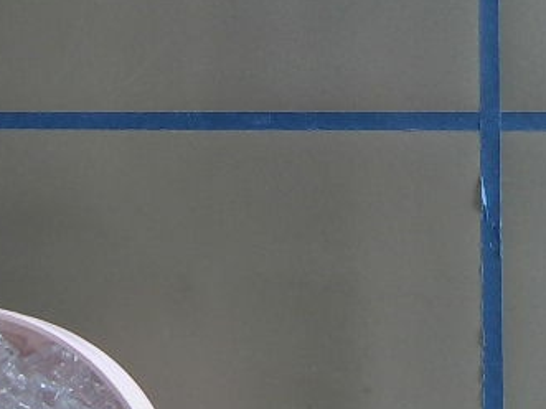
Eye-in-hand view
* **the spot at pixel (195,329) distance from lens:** 41.6 cm
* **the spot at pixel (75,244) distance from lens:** 42.9 cm
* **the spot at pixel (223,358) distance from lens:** 41.4 cm
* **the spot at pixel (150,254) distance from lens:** 42.2 cm
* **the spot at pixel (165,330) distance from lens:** 41.9 cm
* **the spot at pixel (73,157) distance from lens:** 43.2 cm
